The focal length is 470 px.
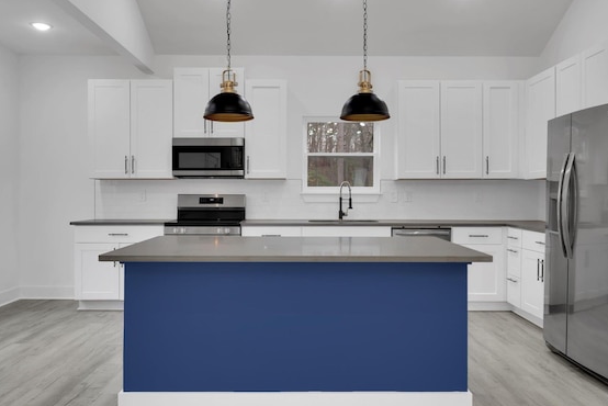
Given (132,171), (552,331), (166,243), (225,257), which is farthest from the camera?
(132,171)

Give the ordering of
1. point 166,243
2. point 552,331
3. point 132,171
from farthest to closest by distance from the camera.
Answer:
point 132,171 → point 552,331 → point 166,243

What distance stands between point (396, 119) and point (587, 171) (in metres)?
2.21

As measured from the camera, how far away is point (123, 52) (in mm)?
4436

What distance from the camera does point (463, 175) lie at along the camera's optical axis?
498 centimetres

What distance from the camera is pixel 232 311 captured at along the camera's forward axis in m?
2.57

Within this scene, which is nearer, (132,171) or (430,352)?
(430,352)

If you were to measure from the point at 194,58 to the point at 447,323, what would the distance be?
13.5 ft

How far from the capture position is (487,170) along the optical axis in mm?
4978

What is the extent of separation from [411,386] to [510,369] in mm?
1088

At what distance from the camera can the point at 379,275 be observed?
2.58 meters

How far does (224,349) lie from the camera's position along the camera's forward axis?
2573mm

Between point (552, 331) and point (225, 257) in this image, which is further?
point (552, 331)

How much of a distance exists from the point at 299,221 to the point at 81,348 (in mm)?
2311

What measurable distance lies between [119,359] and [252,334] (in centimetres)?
143

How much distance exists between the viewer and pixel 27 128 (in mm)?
5390

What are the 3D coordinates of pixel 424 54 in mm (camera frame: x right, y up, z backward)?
(1359, 1683, -5332)

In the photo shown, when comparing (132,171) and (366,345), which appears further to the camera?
(132,171)

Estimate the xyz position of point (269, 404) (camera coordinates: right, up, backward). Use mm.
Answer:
(-187, -1088, -2573)

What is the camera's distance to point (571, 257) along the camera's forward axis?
128 inches

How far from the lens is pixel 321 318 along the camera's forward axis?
2.58 m

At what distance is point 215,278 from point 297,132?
122 inches

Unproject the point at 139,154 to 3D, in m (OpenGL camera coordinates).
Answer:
(-1.73, 0.52, -4.96)
